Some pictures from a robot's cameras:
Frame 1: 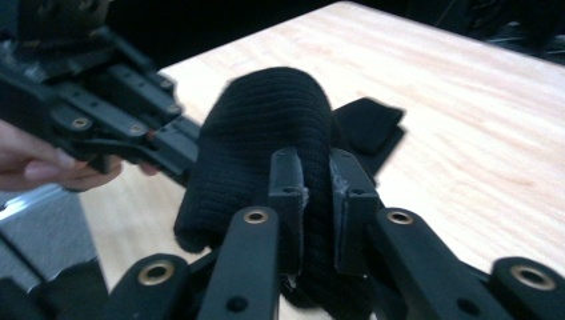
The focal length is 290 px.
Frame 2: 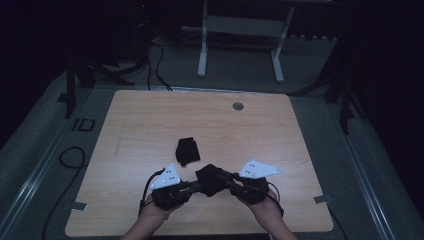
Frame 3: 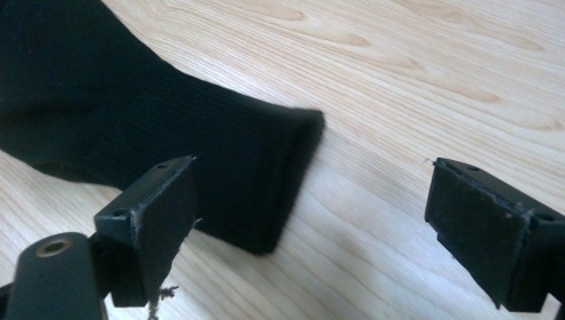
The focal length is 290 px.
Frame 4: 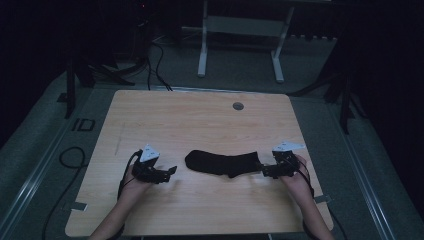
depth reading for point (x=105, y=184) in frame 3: 13.7 centimetres
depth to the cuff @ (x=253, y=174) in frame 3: 12.9 centimetres
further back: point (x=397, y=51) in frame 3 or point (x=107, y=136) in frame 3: point (x=397, y=51) in frame 3
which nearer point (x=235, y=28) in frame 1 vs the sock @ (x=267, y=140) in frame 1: the sock @ (x=267, y=140) in frame 1
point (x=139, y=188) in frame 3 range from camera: 7.4 centimetres
